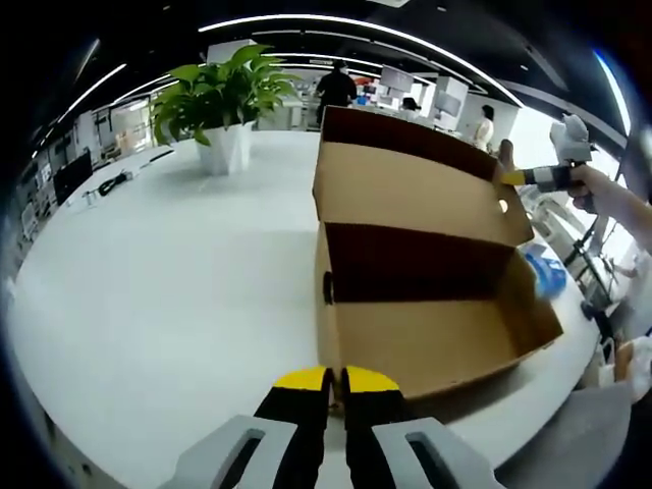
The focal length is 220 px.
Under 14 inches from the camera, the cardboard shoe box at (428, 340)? yes
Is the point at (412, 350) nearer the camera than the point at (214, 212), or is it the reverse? point at (412, 350)
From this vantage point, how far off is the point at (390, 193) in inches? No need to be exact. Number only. 9
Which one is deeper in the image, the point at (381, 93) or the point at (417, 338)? point at (381, 93)
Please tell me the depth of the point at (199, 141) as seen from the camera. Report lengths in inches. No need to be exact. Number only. 13
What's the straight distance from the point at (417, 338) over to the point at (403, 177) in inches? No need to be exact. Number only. 7
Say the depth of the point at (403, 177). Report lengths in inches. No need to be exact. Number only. 9
